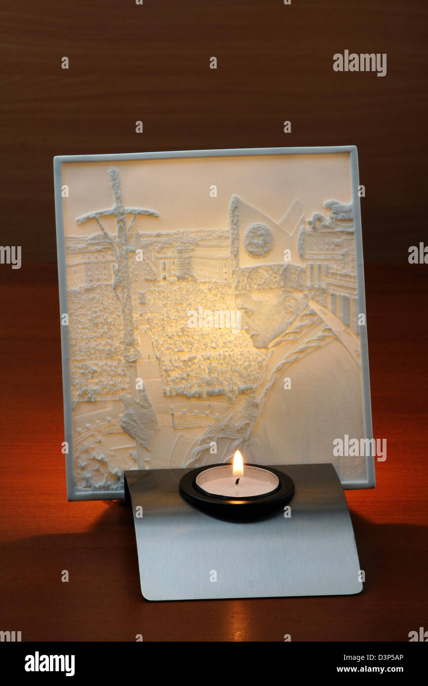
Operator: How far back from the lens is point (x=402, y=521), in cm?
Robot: approx. 51.8 centimeters
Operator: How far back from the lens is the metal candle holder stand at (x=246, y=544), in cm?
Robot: approx. 47.3 centimeters
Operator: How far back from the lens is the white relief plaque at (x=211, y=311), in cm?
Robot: approx. 53.7 centimeters
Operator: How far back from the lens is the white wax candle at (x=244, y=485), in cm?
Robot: approx. 49.6 centimeters
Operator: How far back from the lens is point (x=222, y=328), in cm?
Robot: approx. 53.7 centimeters
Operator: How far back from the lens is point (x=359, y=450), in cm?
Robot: approx. 53.4 centimeters
